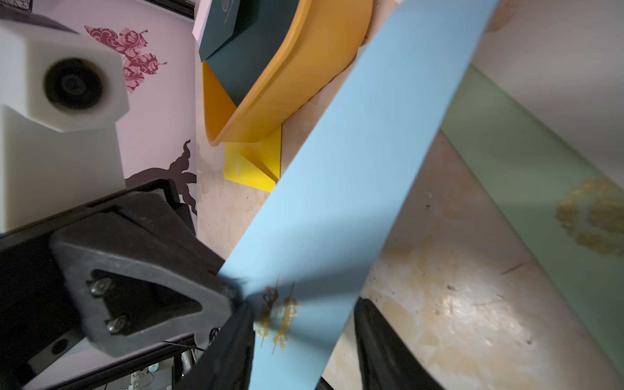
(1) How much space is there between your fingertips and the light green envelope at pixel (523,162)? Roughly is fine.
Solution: Distance is 11cm.
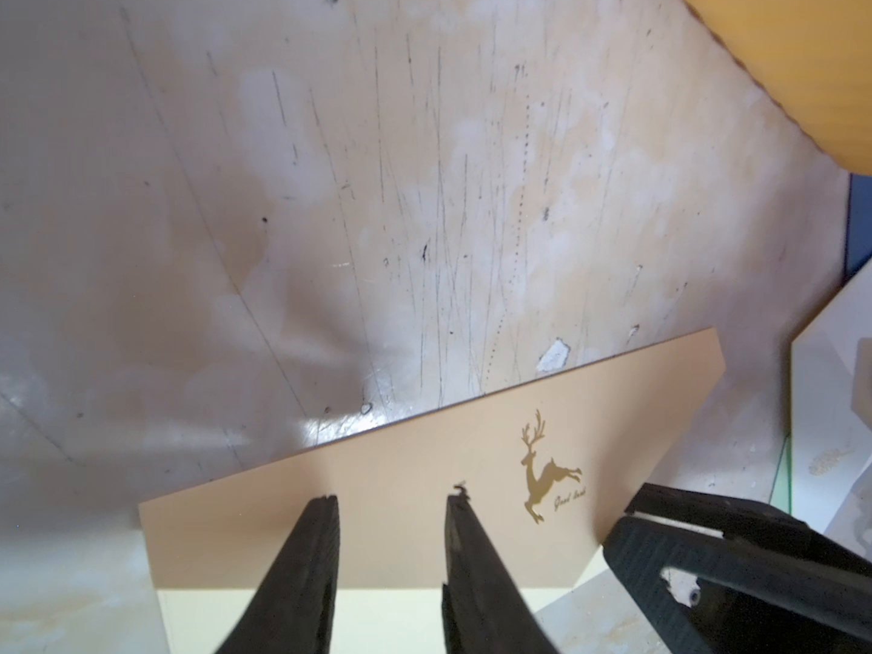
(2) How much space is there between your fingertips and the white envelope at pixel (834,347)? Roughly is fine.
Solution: Distance is 32cm.
